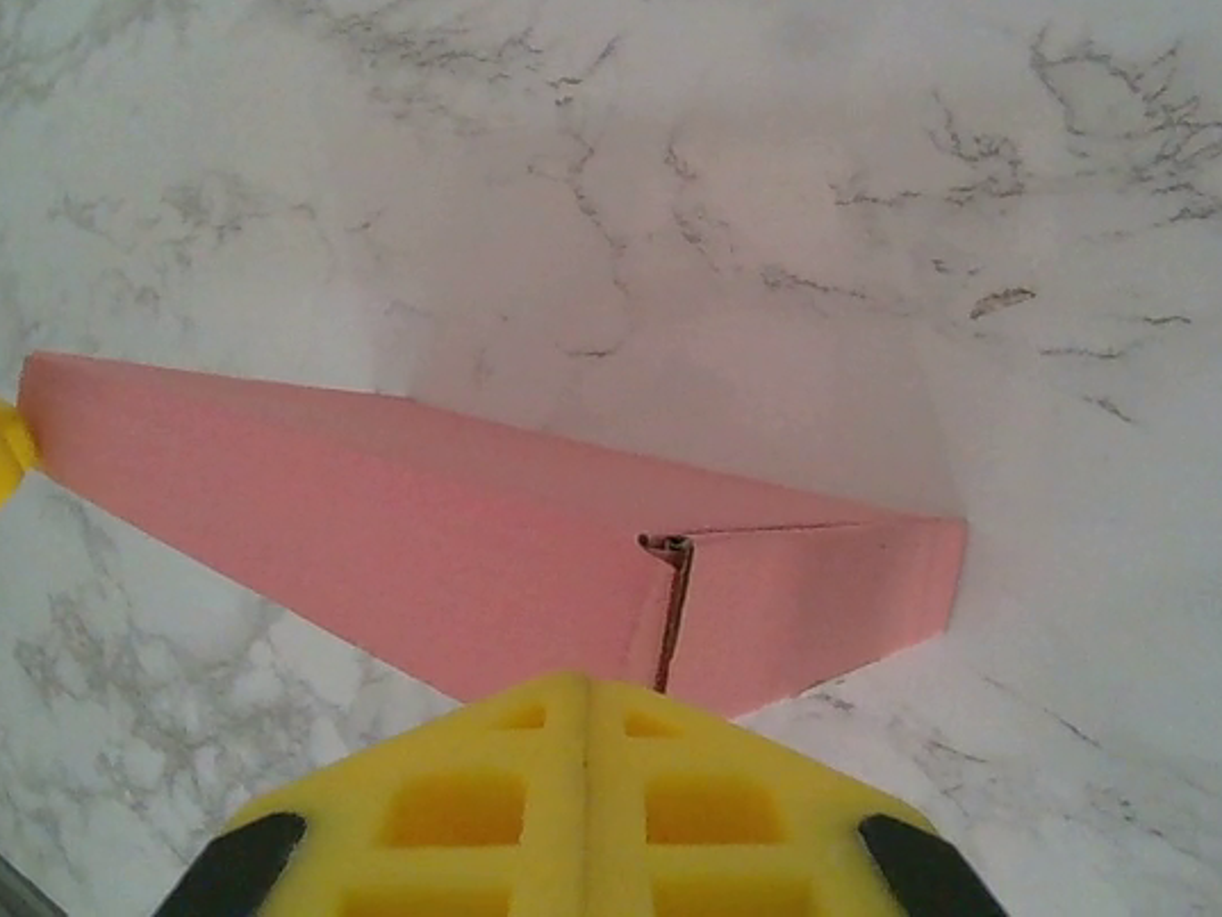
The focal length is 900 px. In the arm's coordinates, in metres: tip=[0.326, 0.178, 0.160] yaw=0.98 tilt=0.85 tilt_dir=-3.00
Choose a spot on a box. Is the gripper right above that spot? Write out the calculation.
Box: pixel (376, 508)
Where the gripper would land: (770, 671)
Gap right in the picture ~ -0.053 m
Gap up in the picture ~ 0.023 m
Picture right, in the arm's axes = (cos(yaw), sin(yaw)) = (cos(0.98), sin(0.98)) = (0.557, 0.830)
Picture up, in the arm's axes = (-sin(yaw), cos(yaw)) = (-0.830, 0.557)
Move = gap right * picture right + gap up * picture up = -0.053 * (0.557, 0.830) + 0.023 * (-0.830, 0.557) = (-0.049, -0.031) m
New position = tip + move = (0.326, 0.178) + (-0.049, -0.031) = (0.277, 0.147) m
Distance to move = sqrt((-0.049)**2 + (-0.031)**2) = 0.058 m
Lined up (within 0.02 m)? 0.058 >= 0.02, so no
